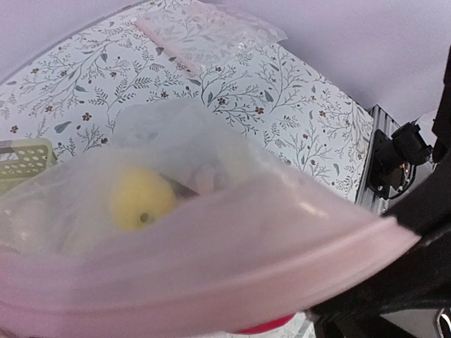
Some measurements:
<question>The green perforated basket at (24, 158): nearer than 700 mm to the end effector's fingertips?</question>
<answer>Yep</answer>
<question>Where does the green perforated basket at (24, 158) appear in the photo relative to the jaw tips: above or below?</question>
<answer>Above</answer>
